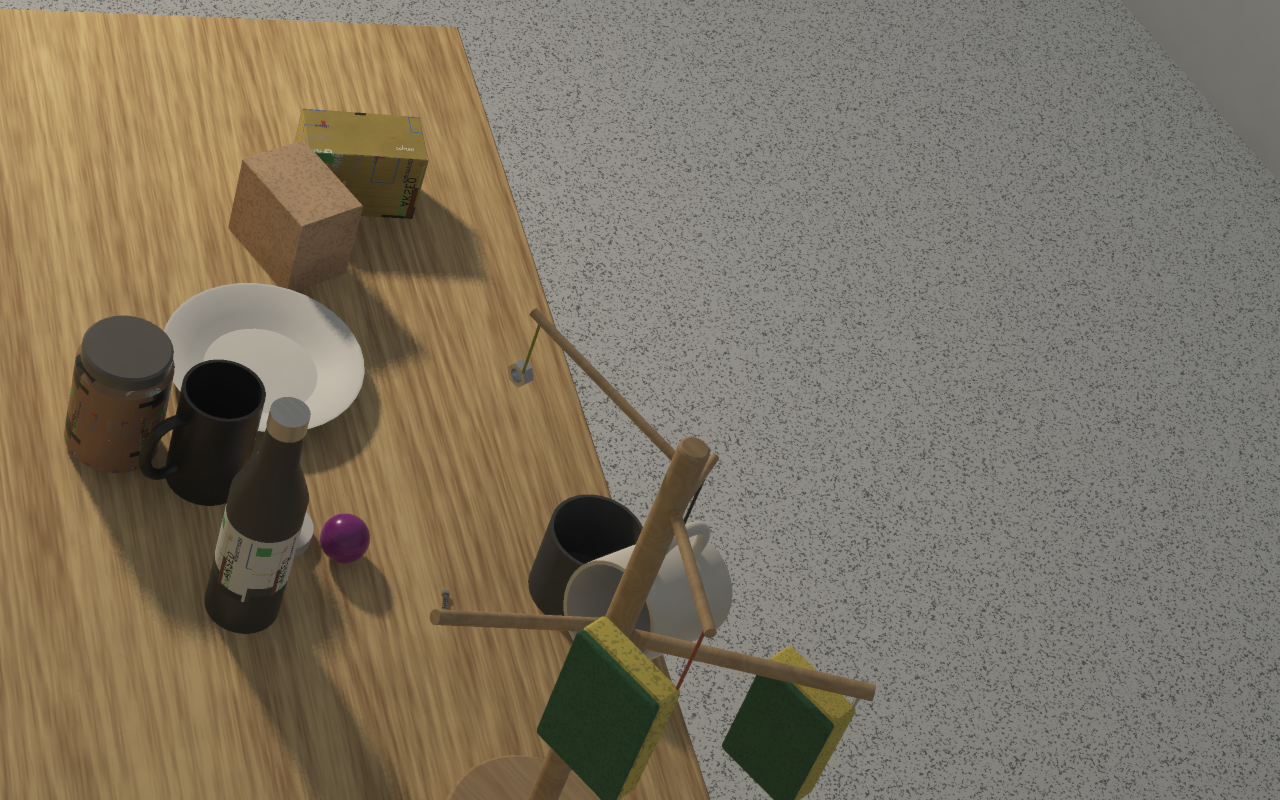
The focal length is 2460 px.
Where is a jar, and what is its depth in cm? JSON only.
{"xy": [118, 392], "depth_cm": 194.5}
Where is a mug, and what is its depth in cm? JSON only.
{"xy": [208, 432], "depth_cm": 195.6}
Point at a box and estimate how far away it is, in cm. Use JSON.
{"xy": [370, 156], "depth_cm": 224.9}
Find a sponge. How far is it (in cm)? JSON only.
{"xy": [787, 732], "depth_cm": 173.4}
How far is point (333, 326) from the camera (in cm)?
217.1
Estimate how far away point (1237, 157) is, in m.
4.382
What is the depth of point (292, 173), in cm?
219.0
